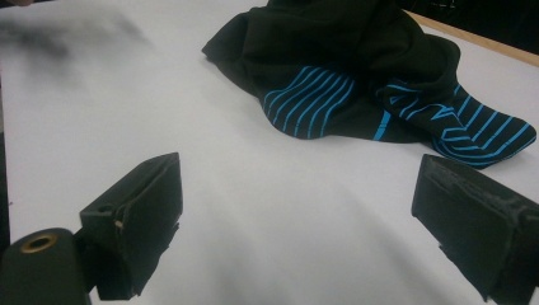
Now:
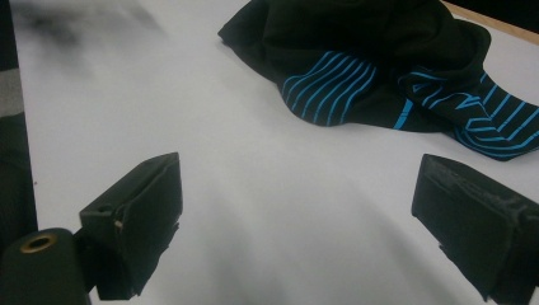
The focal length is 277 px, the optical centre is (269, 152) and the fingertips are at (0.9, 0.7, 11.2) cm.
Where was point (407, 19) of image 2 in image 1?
[380, 35]
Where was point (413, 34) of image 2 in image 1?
[387, 49]
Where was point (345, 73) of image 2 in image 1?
[323, 86]
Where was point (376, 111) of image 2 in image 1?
[356, 123]
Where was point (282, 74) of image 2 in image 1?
[263, 89]
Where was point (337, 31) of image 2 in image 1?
[313, 47]
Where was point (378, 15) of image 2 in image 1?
[351, 32]
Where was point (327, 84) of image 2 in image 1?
[306, 98]
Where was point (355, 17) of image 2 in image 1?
[329, 34]
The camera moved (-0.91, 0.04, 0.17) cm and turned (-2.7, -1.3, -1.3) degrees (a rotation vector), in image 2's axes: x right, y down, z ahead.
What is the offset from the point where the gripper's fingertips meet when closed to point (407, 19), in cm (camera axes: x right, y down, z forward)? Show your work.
In image 1: (380, 35)
Lens distortion: small
Without the rotation = (380, 35) rotated by (2.7, 1.3, 1.3) degrees = (393, 21)
Parallax in x = 393 − 407 = -14 px
Pixels from centre = 393 − 269 = 124 px
Depth = (focal length × move right − pixels from centre × move ahead) / parallax = (277 × (-0.91) − 124 × 0.17) / (-14) = (-252.07 − 21.08) / (-14) = -273.15 / (-14) = 19.5 cm
Right of the camera = (x − centre x) × depth / focal length = (407 − 269) × 19.5 / 277 = 9.7 cm
Down from the camera = (y − centre y) × depth / focal length = (19 − 152) × 19.5 / 277 = -9.4 cm
Offset = (right, down, depth) − fingertips = (9.7, -9.4, 19.5) − (0.9, 0.7, 11.2) = (8.8, -10.1, 8.3) cm
Would the fingertips close on that exact spot? no
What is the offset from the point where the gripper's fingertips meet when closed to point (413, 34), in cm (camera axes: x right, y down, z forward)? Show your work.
In image 1: (387, 49)
Lens distortion: small
Without the rotation = (387, 49) rotated by (2.7, 1.3, 1.3) degrees = (399, 36)
Parallax in x = 399 − 413 = -14 px
Pixels from centre = 399 − 269 = 130 px
Depth = (focal length × move right − pixels from centre × move ahead) / parallax = (277 × (-0.91) − 130 × 0.17) / (-14) = (-252.07 − 22.1) / (-14) = -274.17 / (-14) = 19.6 cm
Right of the camera = (x − centre x) × depth / focal length = (413 − 269) × 19.6 / 277 = 10.2 cm
Down from the camera = (y − centre y) × depth / focal length = (34 − 152) × 19.6 / 277 = -8.3 cm
Offset = (right, down, depth) − fingertips = (10.2, -8.3, 19.6) − (0.9, 0.7, 11.2) = (9.3, -9.0, 8.4) cm
Would the fingertips close on that exact spot? no
